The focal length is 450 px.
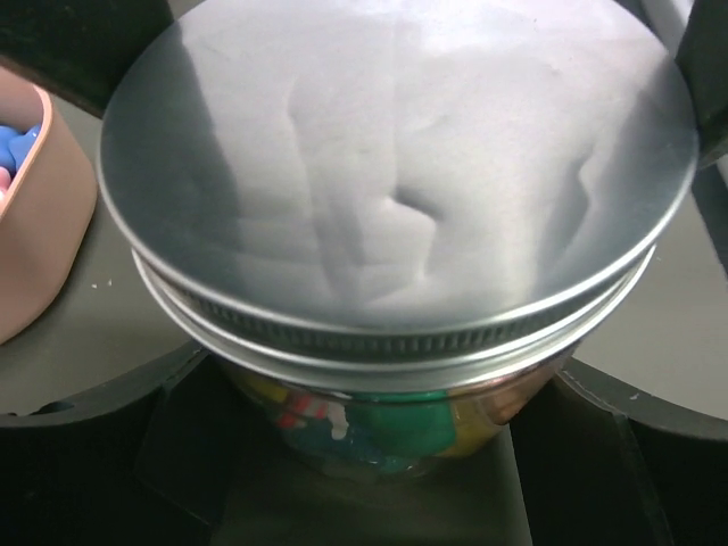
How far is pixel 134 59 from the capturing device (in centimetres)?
7.6

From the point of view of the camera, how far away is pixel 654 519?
65mm

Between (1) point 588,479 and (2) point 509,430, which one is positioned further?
(2) point 509,430

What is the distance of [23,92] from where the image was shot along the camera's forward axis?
0.164 meters

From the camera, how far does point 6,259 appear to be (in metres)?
0.132

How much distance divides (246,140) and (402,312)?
0.113 feet

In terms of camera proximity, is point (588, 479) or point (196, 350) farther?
point (196, 350)

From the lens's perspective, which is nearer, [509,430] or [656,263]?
[509,430]

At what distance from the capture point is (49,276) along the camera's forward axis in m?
0.139

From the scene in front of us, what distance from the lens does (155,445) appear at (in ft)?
0.270

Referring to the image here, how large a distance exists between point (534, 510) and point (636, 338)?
0.069 metres

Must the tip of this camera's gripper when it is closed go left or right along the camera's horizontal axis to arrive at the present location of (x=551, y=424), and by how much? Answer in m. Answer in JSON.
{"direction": "right", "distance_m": 0.040}

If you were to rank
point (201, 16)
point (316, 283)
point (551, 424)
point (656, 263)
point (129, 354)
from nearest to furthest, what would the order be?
point (316, 283) → point (201, 16) → point (551, 424) → point (129, 354) → point (656, 263)

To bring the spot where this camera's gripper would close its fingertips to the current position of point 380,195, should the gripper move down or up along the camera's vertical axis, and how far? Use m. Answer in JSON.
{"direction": "up", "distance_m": 0.030}

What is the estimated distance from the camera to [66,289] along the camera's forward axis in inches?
5.60

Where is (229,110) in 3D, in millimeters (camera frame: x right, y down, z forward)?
(-21, -25, 67)

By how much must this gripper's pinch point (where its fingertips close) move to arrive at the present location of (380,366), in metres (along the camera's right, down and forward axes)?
(0.000, -0.007, -0.093)

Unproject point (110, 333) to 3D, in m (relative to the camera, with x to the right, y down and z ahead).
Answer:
(-0.079, 0.018, 0.134)

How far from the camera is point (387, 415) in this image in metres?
0.074

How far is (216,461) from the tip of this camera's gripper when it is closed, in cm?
6.1

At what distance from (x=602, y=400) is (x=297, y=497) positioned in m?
0.083

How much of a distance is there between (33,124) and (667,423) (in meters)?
0.215

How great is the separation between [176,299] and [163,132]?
0.025 meters

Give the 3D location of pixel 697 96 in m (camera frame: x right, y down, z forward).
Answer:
(0.046, -0.025, 0.061)

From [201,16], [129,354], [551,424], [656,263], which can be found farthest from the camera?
[656,263]

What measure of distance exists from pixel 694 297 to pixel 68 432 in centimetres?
17.9

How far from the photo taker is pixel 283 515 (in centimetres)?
11.9
